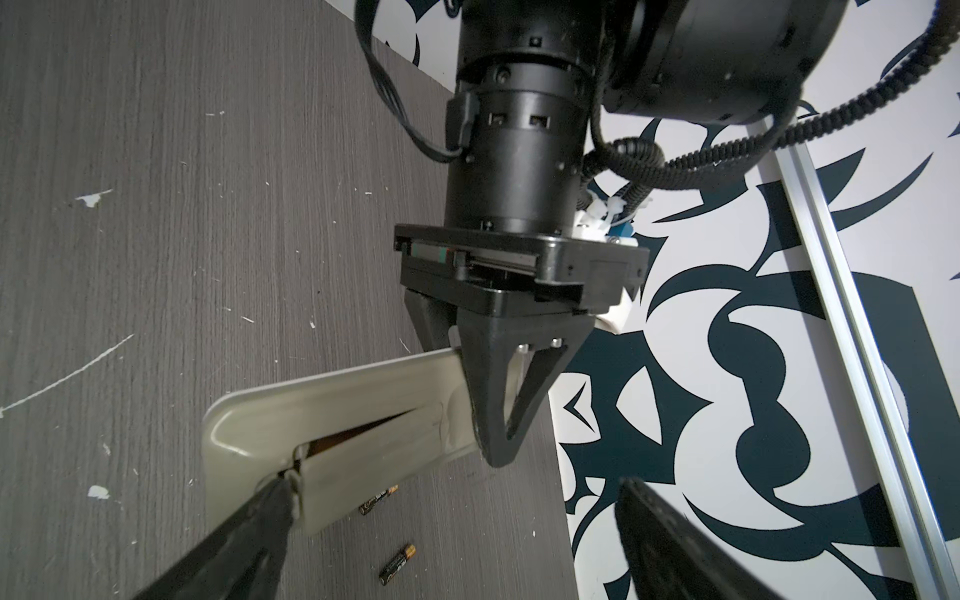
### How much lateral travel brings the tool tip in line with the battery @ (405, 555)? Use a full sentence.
Measured sideways from the fingers, the position of the battery @ (405, 555) is 53 millimetres to the left.

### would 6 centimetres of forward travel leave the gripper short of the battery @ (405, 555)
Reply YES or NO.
YES

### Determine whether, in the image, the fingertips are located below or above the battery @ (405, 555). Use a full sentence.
The fingertips appear above the battery @ (405, 555) in the image.

